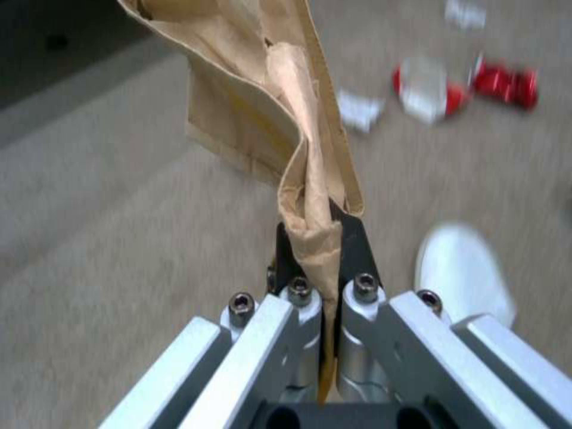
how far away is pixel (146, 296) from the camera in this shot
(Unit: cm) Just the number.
43.7

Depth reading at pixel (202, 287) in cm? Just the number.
43.8

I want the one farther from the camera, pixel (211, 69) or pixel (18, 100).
pixel (18, 100)

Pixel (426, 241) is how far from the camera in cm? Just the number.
45.4

